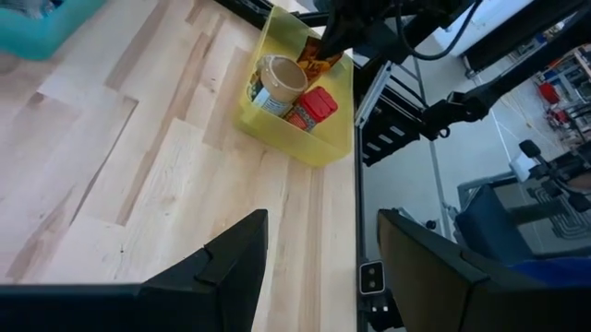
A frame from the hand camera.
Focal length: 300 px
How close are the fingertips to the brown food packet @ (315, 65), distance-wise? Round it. Around 40 centimeters.
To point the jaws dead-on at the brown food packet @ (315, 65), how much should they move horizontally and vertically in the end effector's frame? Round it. Right 2 centimeters, up 5 centimeters.
